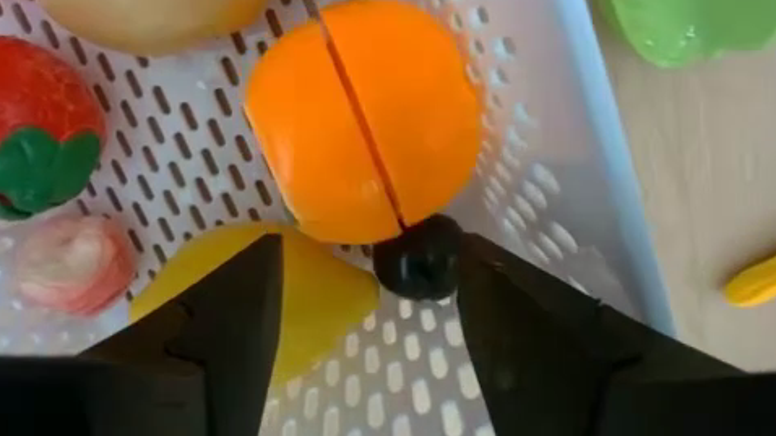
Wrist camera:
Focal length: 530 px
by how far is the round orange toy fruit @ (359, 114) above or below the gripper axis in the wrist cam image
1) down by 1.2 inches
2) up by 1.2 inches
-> 2)
